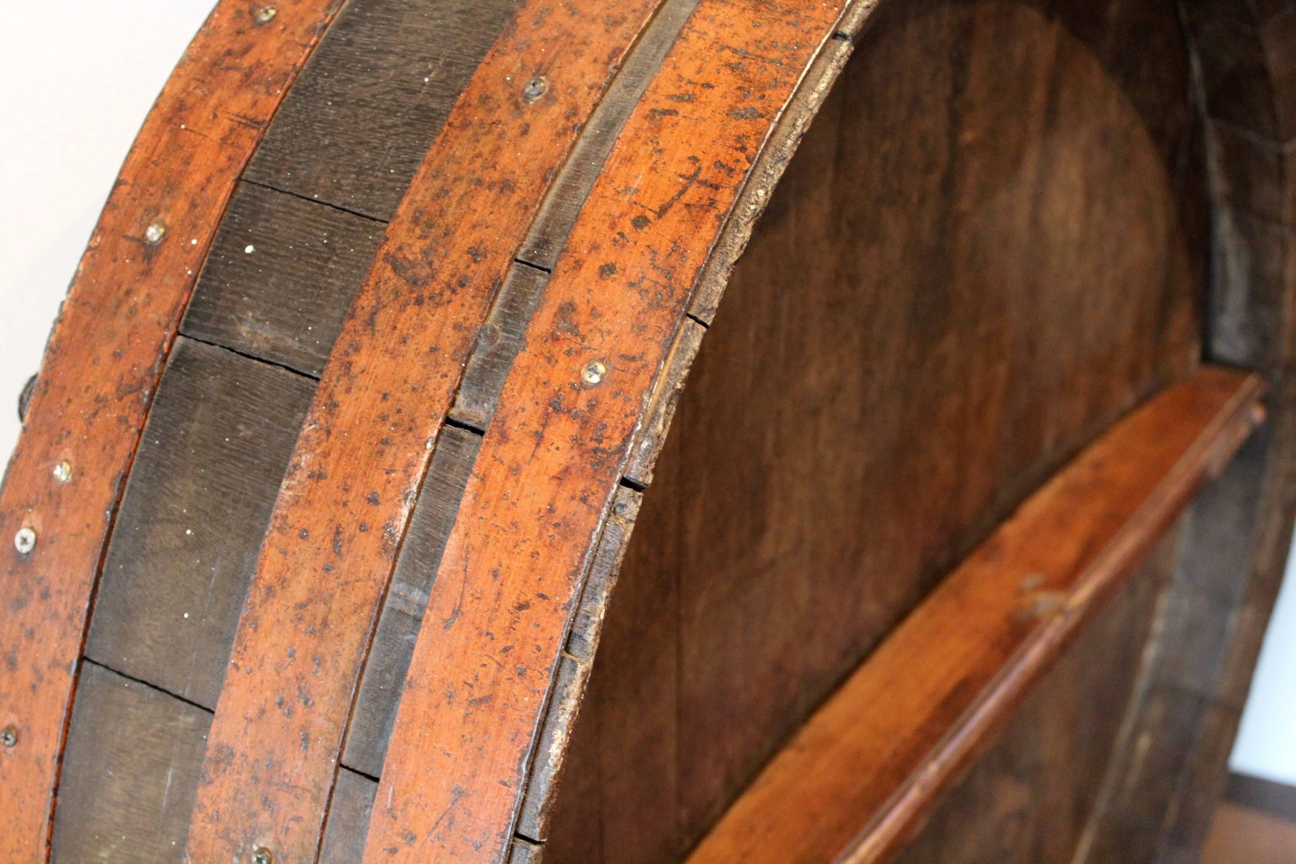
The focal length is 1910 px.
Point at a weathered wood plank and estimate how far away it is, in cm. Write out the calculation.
Pixel: (195, 518)
Opposite edges: (148, 681), (241, 358)
Size in pixels = sqrt((241 - 148)^2 + (681 - 358)^2) = 336 px
Physical size ≈ 11.5 cm
Distance = focal length * physical size / size in pixels = 1910 * 11.5 / 336 = 65.4 cm
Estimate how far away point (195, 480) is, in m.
0.652
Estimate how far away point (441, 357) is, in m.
0.625
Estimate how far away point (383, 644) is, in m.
0.619
